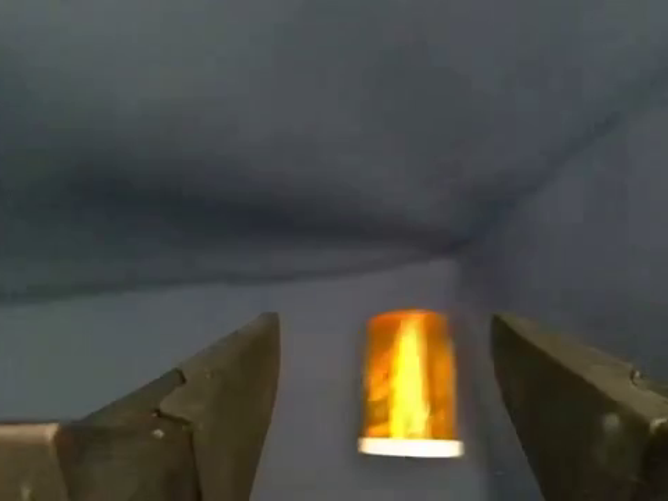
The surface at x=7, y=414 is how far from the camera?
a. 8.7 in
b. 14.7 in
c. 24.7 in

a. 8.7 in

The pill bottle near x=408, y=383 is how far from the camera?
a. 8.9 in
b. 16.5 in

a. 8.9 in

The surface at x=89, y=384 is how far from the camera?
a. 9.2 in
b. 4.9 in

a. 9.2 in

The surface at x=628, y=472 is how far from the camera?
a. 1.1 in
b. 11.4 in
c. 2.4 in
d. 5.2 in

c. 2.4 in

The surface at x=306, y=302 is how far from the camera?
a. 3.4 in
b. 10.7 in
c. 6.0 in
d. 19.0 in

b. 10.7 in

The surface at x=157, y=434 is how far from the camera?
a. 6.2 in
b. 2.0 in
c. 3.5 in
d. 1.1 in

b. 2.0 in

